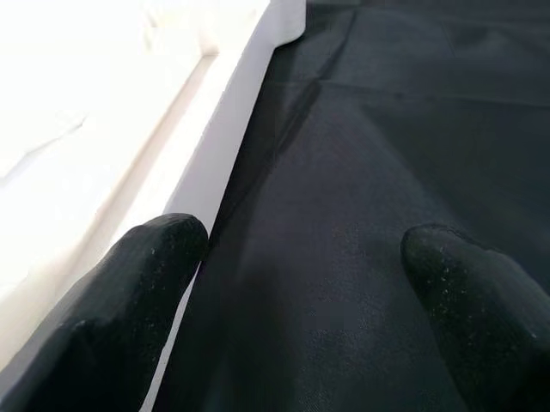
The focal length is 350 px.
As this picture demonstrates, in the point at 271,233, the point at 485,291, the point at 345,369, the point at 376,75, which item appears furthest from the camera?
the point at 376,75

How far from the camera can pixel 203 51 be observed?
21.8cm

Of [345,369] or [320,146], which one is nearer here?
[345,369]

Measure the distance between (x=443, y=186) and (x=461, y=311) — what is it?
11.6cm

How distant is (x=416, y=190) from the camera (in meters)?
0.17

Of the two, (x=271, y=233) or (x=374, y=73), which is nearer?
(x=271, y=233)

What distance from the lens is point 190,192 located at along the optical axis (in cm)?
12.1

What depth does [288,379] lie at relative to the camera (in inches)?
4.59

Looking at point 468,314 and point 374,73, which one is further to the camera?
point 374,73

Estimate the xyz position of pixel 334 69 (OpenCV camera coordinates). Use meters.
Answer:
(0.047, -0.103, 0.272)

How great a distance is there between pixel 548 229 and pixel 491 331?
116mm

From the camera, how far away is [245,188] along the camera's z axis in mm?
186

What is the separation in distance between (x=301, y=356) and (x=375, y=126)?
0.491 ft

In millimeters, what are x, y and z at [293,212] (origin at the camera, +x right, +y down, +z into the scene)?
(9, 5, 170)

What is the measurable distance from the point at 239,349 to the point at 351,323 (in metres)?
0.04

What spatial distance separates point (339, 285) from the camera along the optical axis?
0.14 meters

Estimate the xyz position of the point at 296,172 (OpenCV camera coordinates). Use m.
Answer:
(0.012, -0.016, 0.192)

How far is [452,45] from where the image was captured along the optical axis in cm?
28.6

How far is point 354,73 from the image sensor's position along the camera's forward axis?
0.871 ft

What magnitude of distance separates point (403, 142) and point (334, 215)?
0.07 metres

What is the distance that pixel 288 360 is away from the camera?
4.76 inches

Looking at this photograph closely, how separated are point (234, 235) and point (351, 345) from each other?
0.07 m

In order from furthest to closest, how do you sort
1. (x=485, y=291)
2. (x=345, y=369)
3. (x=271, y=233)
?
(x=271, y=233)
(x=345, y=369)
(x=485, y=291)
